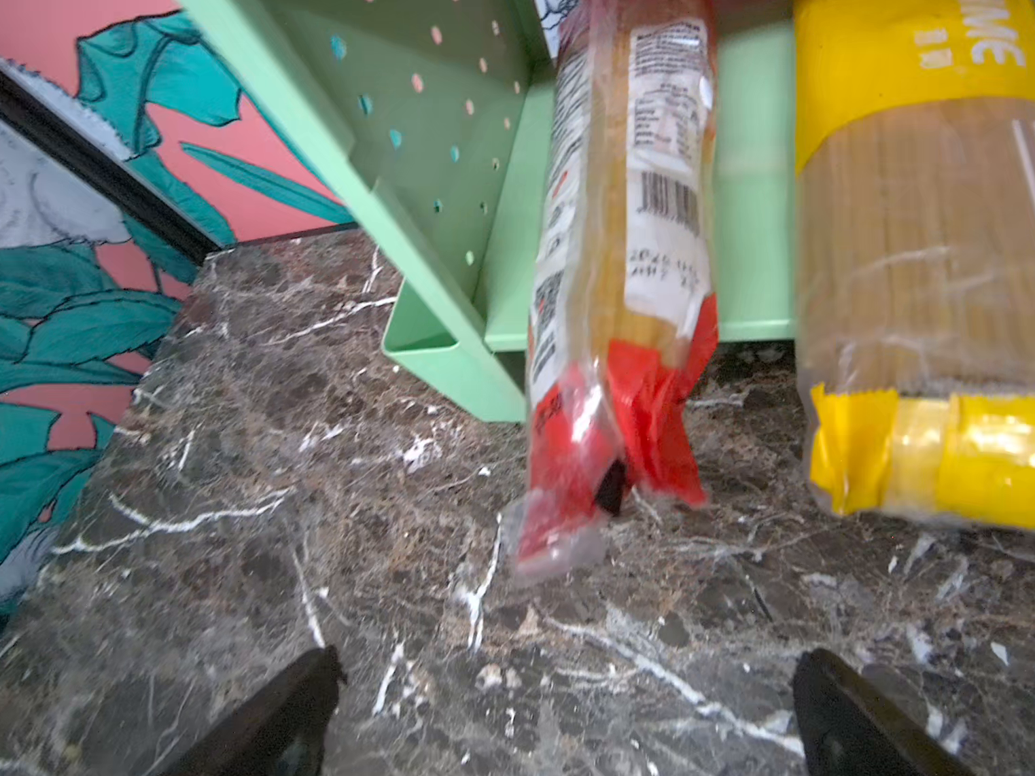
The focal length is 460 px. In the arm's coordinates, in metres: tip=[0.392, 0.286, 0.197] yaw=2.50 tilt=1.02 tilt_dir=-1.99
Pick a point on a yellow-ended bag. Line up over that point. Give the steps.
Yellow-ended bag: at (940, 272)
Spot straight below the gripper: (675, 680)
Error right in the picture ≈ 0.102 m
Error up in the picture ≈ 0.086 m
Picture right, in the arm's axes = (cos(yaw), sin(yaw)) = (cos(2.50), sin(2.50)) = (-0.801, 0.598)
Picture up, in the arm's axes = (-sin(yaw), cos(yaw)) = (-0.598, -0.801)
Move = error right · picture right + error up · picture up = 0.102 · (-0.801, 0.598) + 0.086 · (-0.598, -0.801) = (-0.133, -0.008) m
Goal = tip + move = (0.392, 0.286) + (-0.133, -0.008) = (0.259, 0.278) m
Length of the move = √((-0.133)² + (-0.008)²) = 0.133 m
Lined up before the move (within 0.02 m)? 0.133 ≥ 0.02, so no
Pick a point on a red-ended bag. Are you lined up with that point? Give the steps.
Red-ended bag: at (616, 272)
Spot straight below the gripper: (675, 680)
Error right in the picture ≈ 0.018 m (measured in the arm's xy plane; from this camera angle, the point appears left of the landing spot)
Error up in the picture ≈ 0.100 m
Picture right, in the arm's axes = (cos(yaw), sin(yaw)) = (cos(2.50), sin(2.50)) = (-0.801, 0.598)
Picture up, in the arm's axes = (-sin(yaw), cos(yaw)) = (-0.598, -0.801)
Move = error right · picture right + error up · picture up = 0.018 · (-0.801, 0.598) + 0.100 · (-0.598, -0.801) = (-0.074, -0.069) m
Goal = tip + move = (0.392, 0.286) + (-0.074, -0.069) = (0.318, 0.217) m
Length of the move = √((-0.074)² + (-0.069)²) = 0.101 m
Lined up (within 0.02 m)? 0.101 ≥ 0.02, so no
